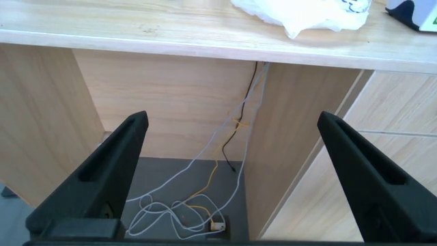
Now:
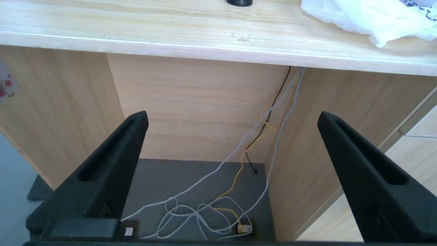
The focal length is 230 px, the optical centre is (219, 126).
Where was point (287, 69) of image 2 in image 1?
[254, 65]
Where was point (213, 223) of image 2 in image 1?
[186, 220]
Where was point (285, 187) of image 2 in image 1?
[256, 184]
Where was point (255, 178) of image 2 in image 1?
[232, 176]
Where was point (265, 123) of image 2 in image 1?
[238, 120]
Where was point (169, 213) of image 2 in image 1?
[143, 210]
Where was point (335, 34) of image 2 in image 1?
[252, 25]
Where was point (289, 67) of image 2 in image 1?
[256, 63]
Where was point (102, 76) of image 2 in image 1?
[68, 72]
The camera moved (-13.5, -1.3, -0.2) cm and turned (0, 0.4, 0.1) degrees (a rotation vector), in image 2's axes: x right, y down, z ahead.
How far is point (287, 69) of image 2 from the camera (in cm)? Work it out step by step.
Same point in image 1: (254, 65)
Lens distortion: small
Corrected for the turn = (254, 65) rotated by (0, -0.4, -0.1) degrees = (252, 65)
Shift in x = 252 - 287 = -35 px
Pixels from centre = 252 - 219 = 33 px
Depth = (focal length · move right - pixels from centre · move ahead) / shift = (230 · (-13.5) - 33 · (-0.2)) / (-35) = (-3105 - (-6.6)) / (-35) = -3098.4 / (-35) = 88.5 cm
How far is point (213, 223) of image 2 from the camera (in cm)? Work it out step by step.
Same point in image 1: (186, 220)
Lens distortion: small
Corrected for the turn = (186, 220) rotated by (0, -0.4, -0.1) degrees = (185, 220)
Shift in x = 185 - 213 = -28 px
Pixels from centre = 185 - 219 = -34 px
Depth = (focal length · move right - pixels from centre · move ahead) / shift = (230 · (-13.5) - (-34) · (-0.2)) / (-28) = (-3105 - 6.8) / (-28) = -3111.8 / (-28) = 111.1 cm
